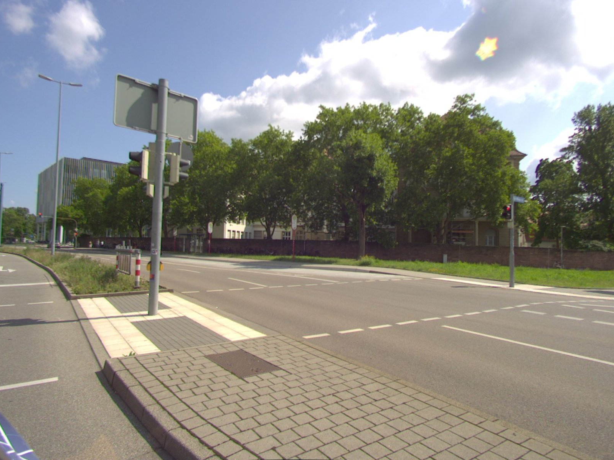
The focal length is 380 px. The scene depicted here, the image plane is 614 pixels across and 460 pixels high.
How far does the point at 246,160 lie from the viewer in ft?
160

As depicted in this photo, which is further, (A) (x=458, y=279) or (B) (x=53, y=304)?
(A) (x=458, y=279)

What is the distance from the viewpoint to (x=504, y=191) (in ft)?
131

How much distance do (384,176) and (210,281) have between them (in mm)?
17778

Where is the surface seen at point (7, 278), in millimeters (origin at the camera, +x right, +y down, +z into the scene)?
(-11802, 1859, 14785)

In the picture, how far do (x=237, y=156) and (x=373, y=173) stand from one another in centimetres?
2523

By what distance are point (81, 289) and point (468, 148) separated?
39.9 metres

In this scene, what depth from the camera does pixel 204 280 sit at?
14.6 meters

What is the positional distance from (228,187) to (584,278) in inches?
1677

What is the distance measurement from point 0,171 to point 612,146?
83304 millimetres

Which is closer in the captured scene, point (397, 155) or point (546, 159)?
point (397, 155)

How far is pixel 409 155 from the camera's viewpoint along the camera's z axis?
47.6m

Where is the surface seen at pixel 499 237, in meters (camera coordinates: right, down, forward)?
(27.57, 0.98, 55.72)

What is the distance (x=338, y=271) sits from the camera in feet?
69.9

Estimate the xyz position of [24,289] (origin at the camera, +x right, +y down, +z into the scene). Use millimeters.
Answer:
(-8549, 1771, 11386)

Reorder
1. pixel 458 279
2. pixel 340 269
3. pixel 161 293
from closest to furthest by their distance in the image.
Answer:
pixel 161 293
pixel 458 279
pixel 340 269

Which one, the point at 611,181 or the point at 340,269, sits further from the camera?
the point at 611,181

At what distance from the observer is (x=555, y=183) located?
68.6m

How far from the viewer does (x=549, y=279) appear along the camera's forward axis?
56.4 feet

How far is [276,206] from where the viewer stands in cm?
4728

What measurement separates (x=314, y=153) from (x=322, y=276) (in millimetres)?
39573

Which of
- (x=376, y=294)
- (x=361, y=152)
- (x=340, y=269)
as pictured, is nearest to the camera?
(x=376, y=294)

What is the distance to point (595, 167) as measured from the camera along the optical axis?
172ft
